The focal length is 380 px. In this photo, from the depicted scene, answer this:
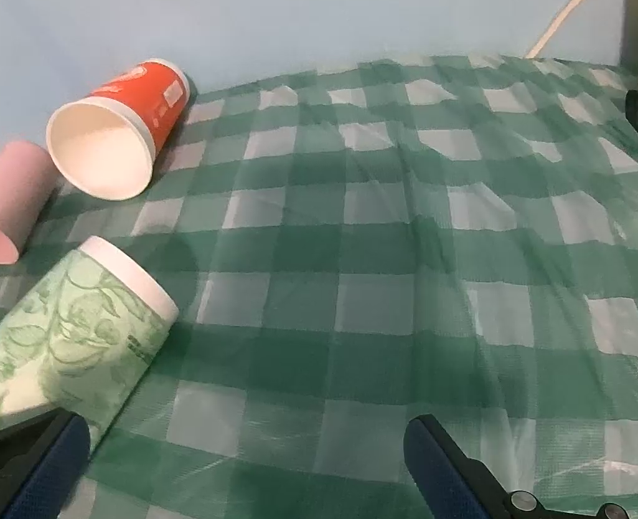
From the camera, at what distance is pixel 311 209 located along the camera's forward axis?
207 millimetres

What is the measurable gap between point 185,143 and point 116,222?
3.24 inches

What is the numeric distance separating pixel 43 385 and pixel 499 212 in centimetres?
21.9

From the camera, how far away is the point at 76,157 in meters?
0.244

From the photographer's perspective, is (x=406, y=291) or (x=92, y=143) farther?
(x=92, y=143)

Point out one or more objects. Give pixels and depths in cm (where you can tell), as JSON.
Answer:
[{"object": "red paper cup", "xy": [123, 125]}, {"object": "pink mug", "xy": [5, 200], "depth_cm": 22.4}, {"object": "green checked tablecloth", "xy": [384, 281], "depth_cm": 17.2}]

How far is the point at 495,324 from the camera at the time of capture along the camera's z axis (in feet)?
0.489

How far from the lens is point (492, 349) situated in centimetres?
14.3

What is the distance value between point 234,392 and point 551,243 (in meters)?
0.166

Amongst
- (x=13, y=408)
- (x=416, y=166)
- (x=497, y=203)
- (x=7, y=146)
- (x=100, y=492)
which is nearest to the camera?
(x=13, y=408)

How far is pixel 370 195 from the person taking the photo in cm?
20.4

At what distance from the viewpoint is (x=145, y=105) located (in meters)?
0.227

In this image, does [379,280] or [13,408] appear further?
[379,280]

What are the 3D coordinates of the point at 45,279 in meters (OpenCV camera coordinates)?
(-0.113, 0.005, 0.131)

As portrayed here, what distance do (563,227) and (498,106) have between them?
0.104m

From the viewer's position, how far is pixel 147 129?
0.223 metres

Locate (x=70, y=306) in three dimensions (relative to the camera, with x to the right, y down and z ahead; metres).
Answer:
(-0.095, 0.016, 0.124)

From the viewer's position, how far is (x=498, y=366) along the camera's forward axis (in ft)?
0.455
